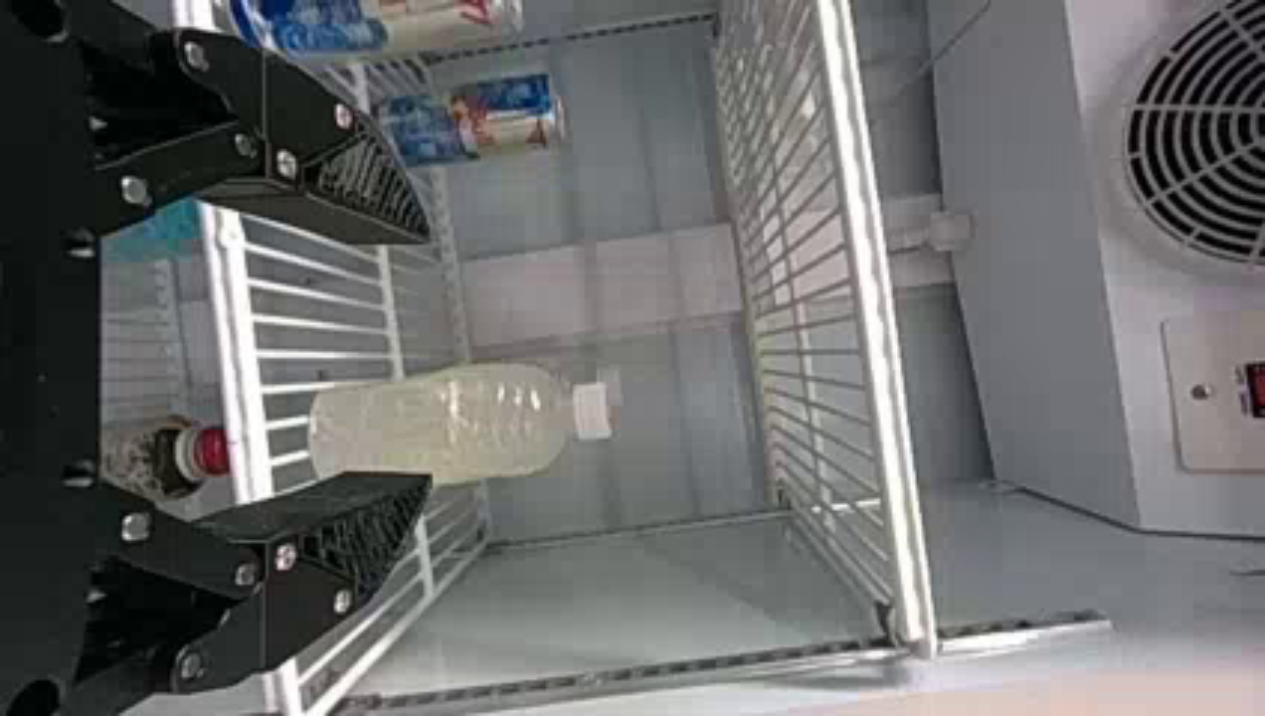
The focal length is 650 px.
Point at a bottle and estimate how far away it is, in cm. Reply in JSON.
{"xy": [466, 425], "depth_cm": 32.9}
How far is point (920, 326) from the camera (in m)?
0.62
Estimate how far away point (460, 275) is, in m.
0.62
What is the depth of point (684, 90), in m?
0.63
